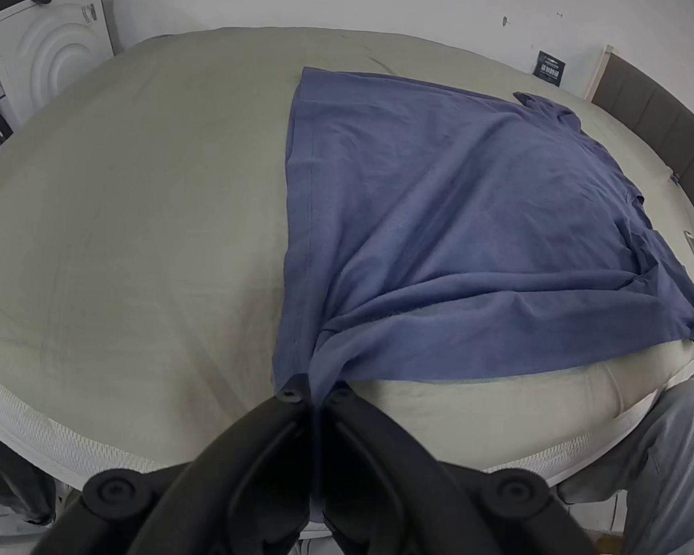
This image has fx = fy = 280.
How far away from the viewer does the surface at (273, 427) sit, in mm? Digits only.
74
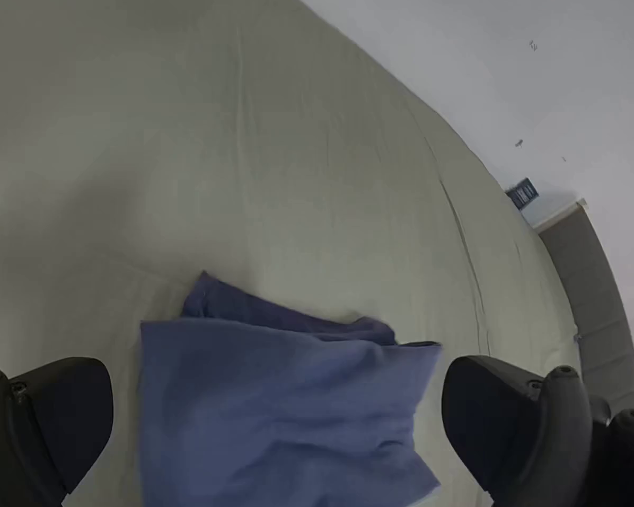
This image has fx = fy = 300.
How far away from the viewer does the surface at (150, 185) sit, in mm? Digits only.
203
